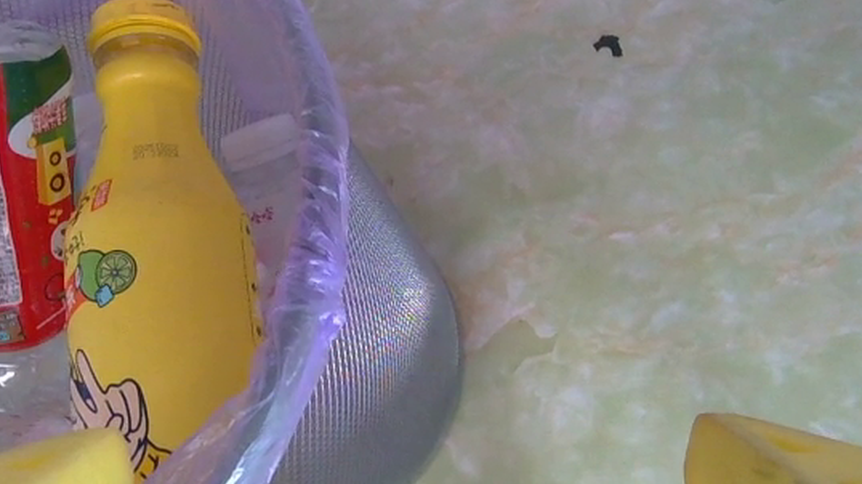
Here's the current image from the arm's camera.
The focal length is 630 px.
How far away is the yellow bottle at [164, 332] from the hand's fingertips? Tell me briefly. Answer: That's about 12.8 cm.
